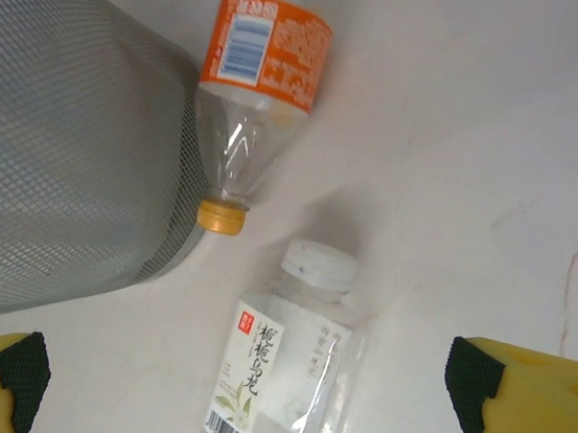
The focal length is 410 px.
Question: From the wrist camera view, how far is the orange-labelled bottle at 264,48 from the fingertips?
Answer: Around 170 mm, I'd say.

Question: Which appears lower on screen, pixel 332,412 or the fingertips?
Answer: In the 2D image, pixel 332,412 appears lower than the fingertips.

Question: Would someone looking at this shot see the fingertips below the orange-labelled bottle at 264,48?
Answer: Yes.

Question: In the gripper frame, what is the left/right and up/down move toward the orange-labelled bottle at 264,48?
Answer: It's 9 mm to the right and 51 mm up in the gripper's frame.

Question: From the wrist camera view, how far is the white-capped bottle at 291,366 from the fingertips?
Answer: Around 185 mm, I'd say.

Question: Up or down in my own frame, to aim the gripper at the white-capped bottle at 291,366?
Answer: In the gripper's frame, the vertical direction toward the white-capped bottle at 291,366 is down.

